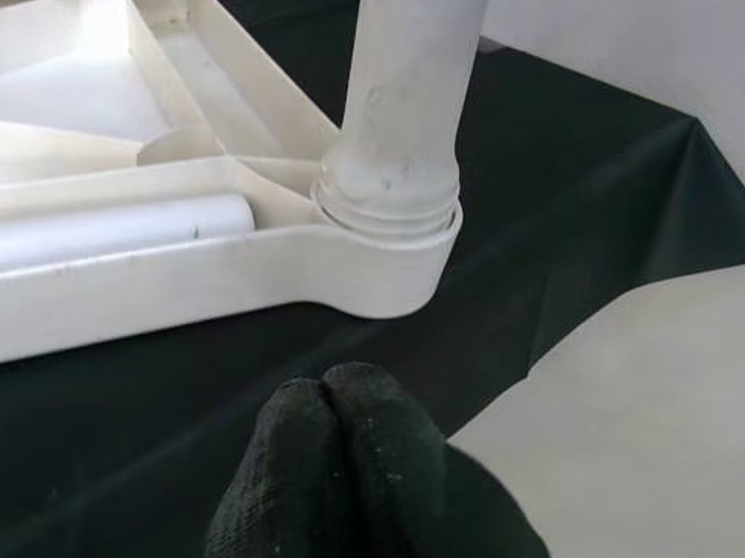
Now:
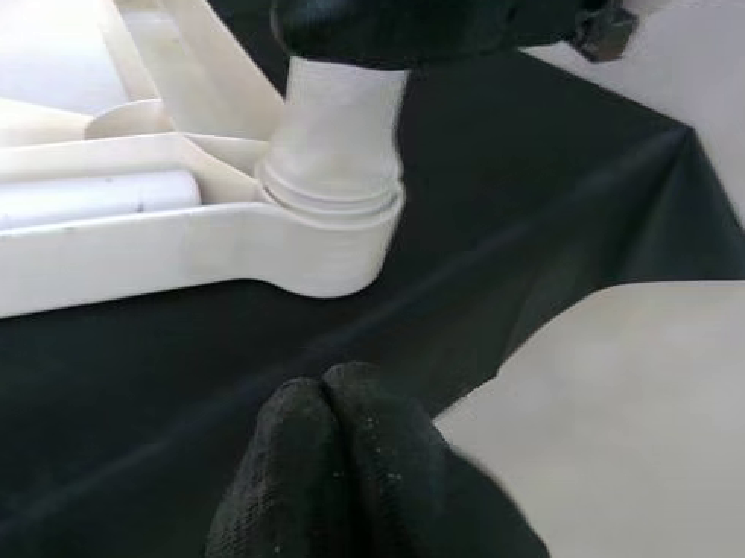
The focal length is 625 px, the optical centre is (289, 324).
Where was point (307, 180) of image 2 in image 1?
[368, 199]
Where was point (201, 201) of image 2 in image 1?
[256, 225]
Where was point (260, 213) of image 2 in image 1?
[320, 235]
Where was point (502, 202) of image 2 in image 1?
[541, 211]
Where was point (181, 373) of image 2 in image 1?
[249, 401]
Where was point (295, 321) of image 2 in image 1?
[355, 342]
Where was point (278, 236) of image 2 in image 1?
[338, 257]
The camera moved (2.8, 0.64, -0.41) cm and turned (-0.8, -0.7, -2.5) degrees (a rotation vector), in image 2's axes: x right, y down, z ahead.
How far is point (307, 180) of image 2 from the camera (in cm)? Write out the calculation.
Same point in image 1: (368, 199)
Lens distortion: small
Without the rotation = (368, 199) rotated by (0.8, 0.7, 2.5) degrees = (382, 193)
Shift in x = 382 - 307 = 75 px
Pixels from centre = 382 - 289 = 93 px
Depth = (focal length * move right - pixels from centre * move ahead) / shift = (625 * 2.8 - 93 * (-0.41)) / 75 = (1750 - (-38.13)) / 75 = 1788.13 / 75 = 23.8 cm
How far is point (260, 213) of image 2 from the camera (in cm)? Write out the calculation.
Same point in image 1: (320, 235)
Lens distortion: small
Without the rotation = (320, 235) rotated by (0.8, 0.7, 2.5) degrees = (332, 228)
Shift in x = 332 - 260 = 72 px
Pixels from centre = 332 - 289 = 43 px
Depth = (focal length * move right - pixels from centre * move ahead) / shift = (625 * 2.8 - 43 * (-0.41)) / 72 = (1750 - (-17.63)) / 72 = 1767.63 / 72 = 24.6 cm
